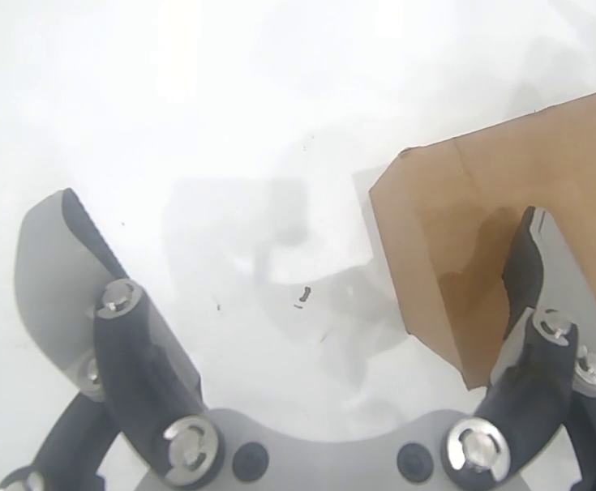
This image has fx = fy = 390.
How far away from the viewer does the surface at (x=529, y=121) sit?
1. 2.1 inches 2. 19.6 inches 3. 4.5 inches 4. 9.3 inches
3.

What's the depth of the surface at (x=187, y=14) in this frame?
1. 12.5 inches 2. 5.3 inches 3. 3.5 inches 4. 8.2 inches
4.

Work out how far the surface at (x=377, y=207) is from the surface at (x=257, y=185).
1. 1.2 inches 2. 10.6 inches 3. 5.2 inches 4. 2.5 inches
4.

